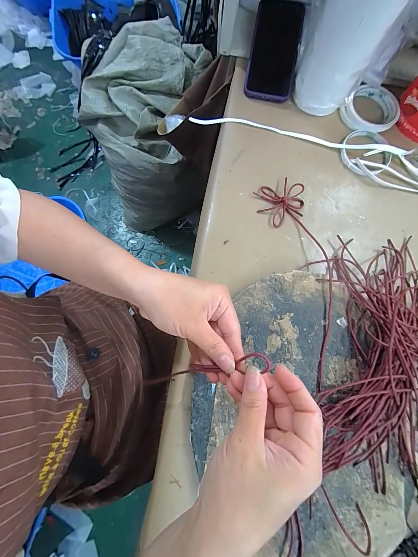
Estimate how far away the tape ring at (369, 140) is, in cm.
37.2
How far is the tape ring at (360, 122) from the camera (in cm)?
38.5
